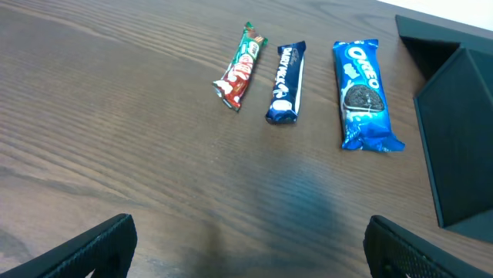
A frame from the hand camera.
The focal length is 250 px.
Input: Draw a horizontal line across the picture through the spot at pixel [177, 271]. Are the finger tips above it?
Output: Yes.
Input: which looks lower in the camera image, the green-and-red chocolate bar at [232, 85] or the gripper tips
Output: The gripper tips.
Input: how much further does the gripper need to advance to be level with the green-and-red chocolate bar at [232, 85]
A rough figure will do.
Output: 19 centimetres.
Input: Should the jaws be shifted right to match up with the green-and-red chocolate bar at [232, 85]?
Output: No.
